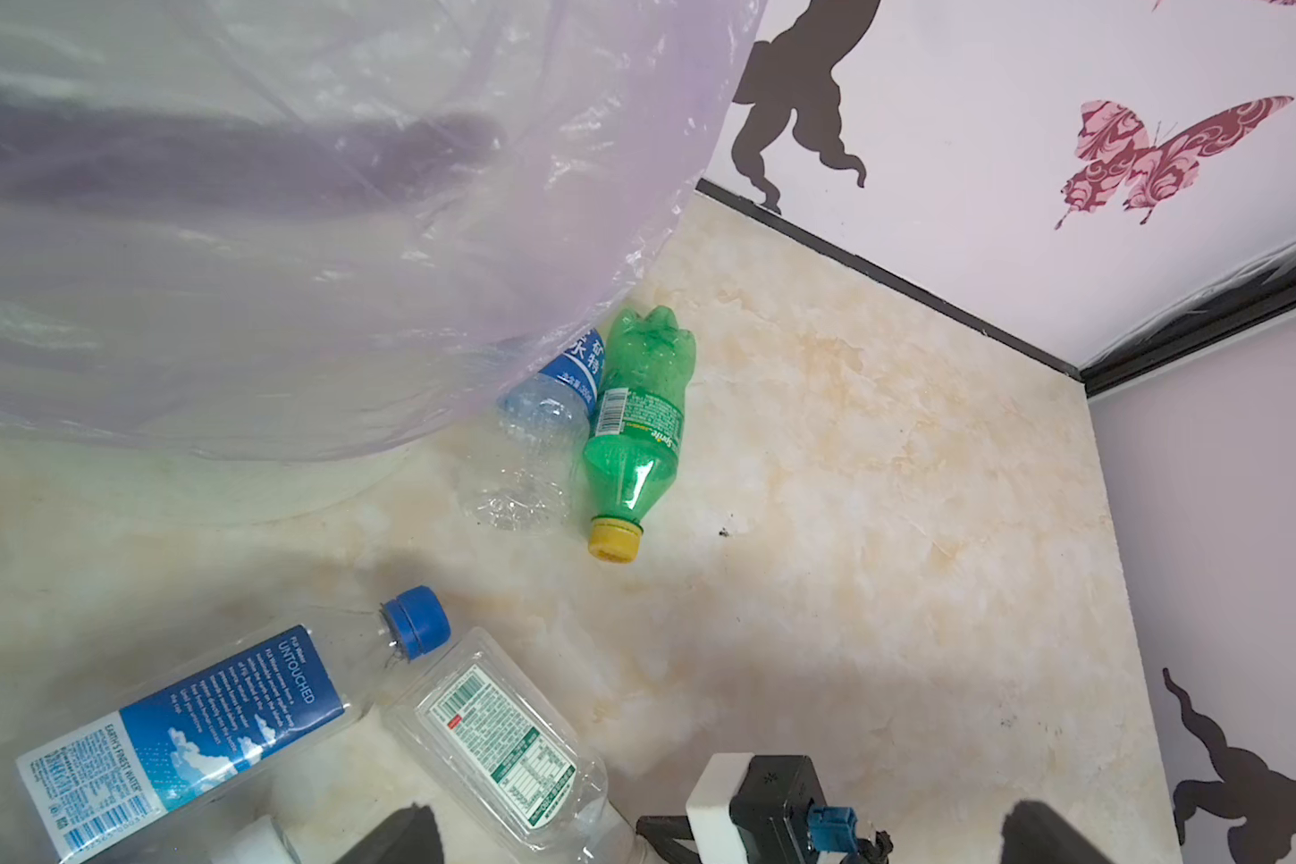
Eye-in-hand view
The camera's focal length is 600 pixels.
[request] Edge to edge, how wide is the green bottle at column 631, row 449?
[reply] 5.3 cm.
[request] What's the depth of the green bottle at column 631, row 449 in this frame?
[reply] 36.1 cm.
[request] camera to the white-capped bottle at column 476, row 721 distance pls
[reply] 27.5 cm.
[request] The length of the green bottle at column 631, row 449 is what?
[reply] 16.2 cm.
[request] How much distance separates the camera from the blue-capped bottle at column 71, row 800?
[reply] 21.0 cm.
